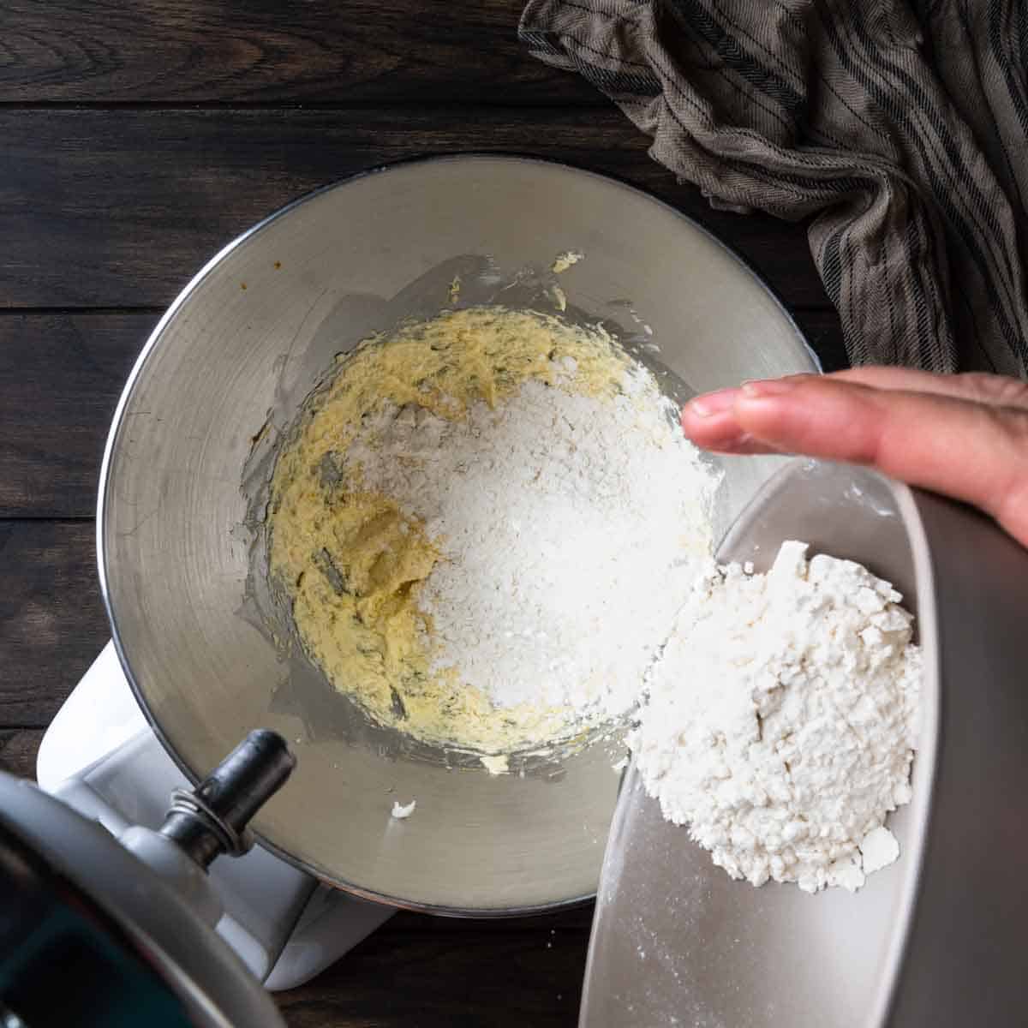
(1) In the real world, how wide is the stainless steel mixing bowl at column 258, row 392?
Solution: 229 mm.
(2) If you measured straight from the stainless steel mixing bowl at column 258, row 392 to the white mixer base at column 140, row 791 with a ruler, what would you get?
Solution: 135 mm.
